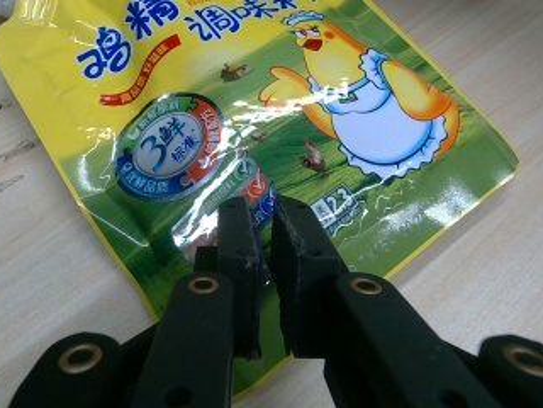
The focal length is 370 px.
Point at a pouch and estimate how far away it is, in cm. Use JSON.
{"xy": [251, 111], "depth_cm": 12.7}
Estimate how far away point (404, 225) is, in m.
0.122
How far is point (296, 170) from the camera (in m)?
0.118
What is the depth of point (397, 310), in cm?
6.1
